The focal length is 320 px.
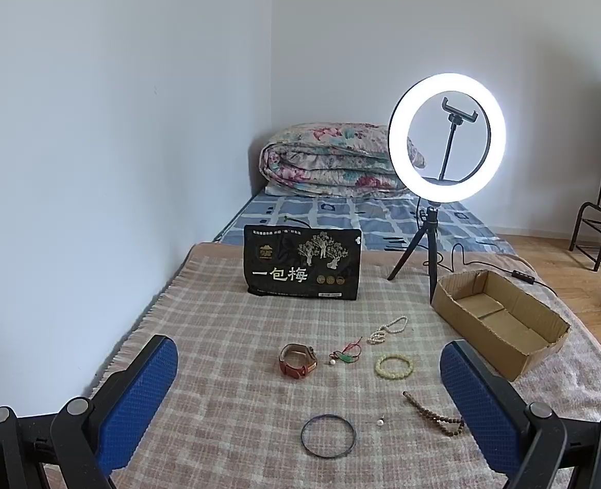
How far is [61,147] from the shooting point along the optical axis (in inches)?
13.33

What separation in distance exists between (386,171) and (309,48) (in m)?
0.872

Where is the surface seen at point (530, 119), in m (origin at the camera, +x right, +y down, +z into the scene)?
(1.509, -0.834, 1.572)

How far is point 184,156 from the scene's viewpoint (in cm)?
75.3

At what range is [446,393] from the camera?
405 mm

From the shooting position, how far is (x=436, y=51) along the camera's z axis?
149.2 cm

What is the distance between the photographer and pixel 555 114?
4.971 feet

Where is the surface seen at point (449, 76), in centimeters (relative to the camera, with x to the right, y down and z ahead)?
(26.7, -30.5, 46.9)

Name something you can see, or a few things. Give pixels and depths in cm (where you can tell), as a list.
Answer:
- plaid blanket [212, 337]: 53.5 cm
- dark bangle [328, 436]
- ring light [447, 131]

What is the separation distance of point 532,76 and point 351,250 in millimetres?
1976

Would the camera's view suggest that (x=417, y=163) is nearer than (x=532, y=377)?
No

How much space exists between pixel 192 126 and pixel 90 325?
0.571 meters

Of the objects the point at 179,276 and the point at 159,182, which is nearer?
the point at 159,182

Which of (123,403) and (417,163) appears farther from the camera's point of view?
(417,163)

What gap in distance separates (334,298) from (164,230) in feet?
1.355

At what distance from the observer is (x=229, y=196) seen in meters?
1.164

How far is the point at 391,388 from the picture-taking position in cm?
42.9

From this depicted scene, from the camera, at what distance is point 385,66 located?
1569 millimetres
